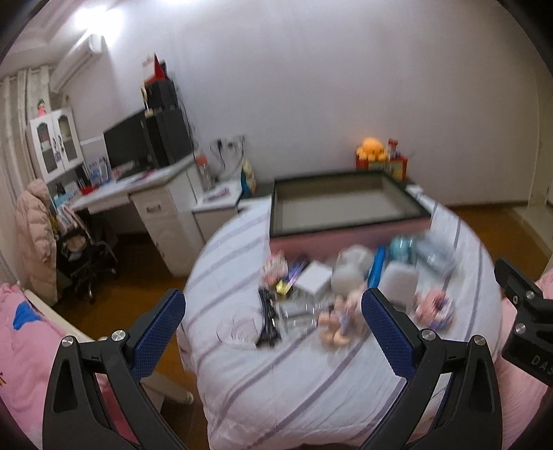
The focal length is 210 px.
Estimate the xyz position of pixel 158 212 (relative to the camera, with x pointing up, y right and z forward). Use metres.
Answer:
(0.090, -0.669, 1.133)

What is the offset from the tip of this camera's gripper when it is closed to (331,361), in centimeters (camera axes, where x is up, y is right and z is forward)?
(-10.6, 6.4, 5.6)

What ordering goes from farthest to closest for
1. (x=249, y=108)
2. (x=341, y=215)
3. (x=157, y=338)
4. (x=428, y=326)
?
1. (x=249, y=108)
2. (x=341, y=215)
3. (x=428, y=326)
4. (x=157, y=338)

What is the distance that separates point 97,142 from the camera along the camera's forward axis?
1443mm

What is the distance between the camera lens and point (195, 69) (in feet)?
3.64

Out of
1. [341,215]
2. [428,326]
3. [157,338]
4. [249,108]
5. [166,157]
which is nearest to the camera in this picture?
[157,338]

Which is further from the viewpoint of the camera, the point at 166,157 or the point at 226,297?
the point at 166,157

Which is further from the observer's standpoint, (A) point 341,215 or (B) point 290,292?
(A) point 341,215

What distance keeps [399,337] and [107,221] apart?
2758mm

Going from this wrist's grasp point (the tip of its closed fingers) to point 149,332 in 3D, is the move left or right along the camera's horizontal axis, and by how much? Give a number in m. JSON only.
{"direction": "left", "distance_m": 0.050}

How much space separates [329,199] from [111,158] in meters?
1.78

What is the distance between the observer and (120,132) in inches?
48.07

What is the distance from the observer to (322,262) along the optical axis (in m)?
0.32

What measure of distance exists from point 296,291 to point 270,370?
116mm

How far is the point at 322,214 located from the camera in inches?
17.08

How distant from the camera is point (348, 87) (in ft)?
3.63

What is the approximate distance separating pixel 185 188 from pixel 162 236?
1.100 ft

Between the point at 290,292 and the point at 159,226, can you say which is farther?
the point at 159,226

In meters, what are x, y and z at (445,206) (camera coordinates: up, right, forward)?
(0.198, 1.577, 1.445)

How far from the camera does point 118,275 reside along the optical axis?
1.53m

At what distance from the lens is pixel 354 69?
40.55 inches

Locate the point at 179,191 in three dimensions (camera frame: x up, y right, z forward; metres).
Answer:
(0.215, -0.543, 1.171)

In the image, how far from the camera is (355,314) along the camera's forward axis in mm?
209

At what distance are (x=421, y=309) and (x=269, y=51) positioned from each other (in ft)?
4.91

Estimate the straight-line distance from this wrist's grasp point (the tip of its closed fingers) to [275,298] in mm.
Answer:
159

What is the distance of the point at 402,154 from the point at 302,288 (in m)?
1.52

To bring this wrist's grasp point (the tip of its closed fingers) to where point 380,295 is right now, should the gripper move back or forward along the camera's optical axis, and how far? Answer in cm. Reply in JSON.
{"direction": "back", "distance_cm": 3.6}
